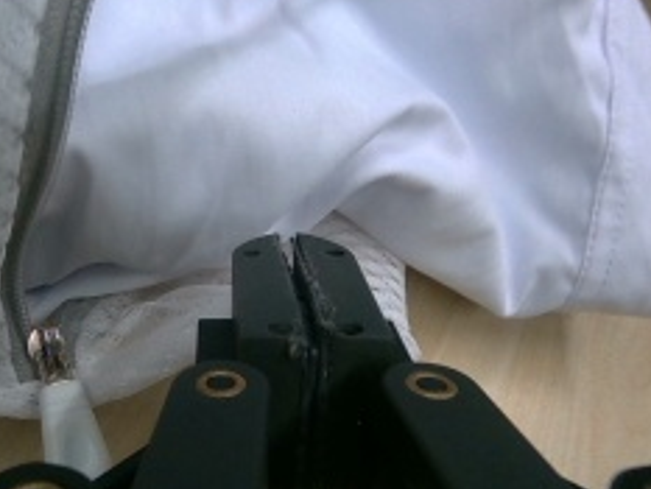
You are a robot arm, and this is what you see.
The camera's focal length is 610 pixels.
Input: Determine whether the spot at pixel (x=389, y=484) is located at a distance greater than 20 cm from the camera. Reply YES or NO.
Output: NO.
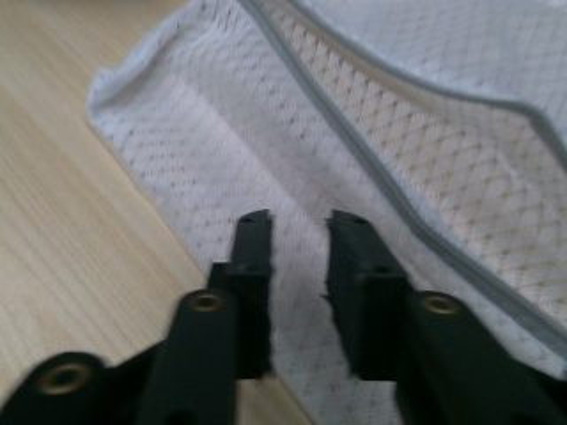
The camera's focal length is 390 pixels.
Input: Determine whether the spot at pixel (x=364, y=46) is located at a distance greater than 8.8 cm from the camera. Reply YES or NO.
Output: YES.
